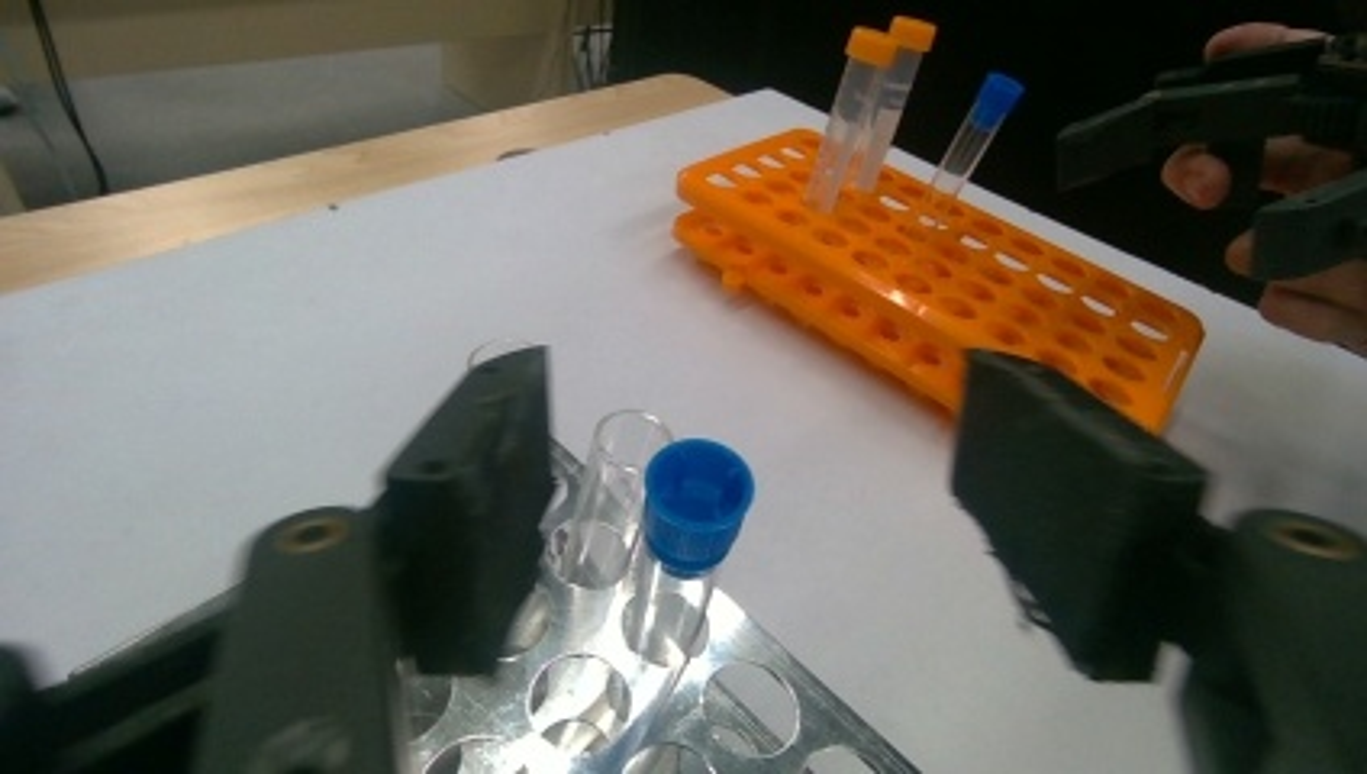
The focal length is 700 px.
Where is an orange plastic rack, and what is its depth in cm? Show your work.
Pixel: (917, 288)
Opposite edges: (681, 172), (1169, 408)
Size in the image = √((1169 - 681)² + (408 - 172)²) = 542 px
Physical size ≈ 24.1 cm
Distance from the camera = focal length · physical size / size in the image = 700 · 24.1 / 542 = 31.1 cm
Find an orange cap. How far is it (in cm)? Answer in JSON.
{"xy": [872, 46], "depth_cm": 30.5}
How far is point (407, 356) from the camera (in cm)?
29.8
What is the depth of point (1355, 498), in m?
0.321
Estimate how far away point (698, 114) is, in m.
0.552
